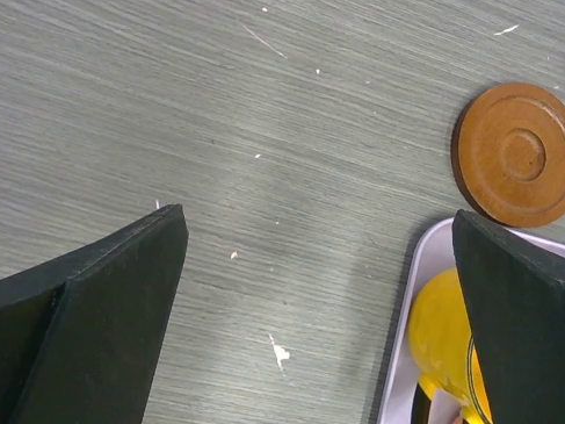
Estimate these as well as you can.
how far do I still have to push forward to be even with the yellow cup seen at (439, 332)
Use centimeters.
1.0 cm
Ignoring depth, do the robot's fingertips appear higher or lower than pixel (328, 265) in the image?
higher
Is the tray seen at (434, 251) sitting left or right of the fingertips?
right
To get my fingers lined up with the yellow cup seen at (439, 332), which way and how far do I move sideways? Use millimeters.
right: 67 mm
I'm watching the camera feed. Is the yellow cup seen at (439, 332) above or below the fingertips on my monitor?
below
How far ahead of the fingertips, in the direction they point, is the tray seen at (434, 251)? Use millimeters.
73 mm
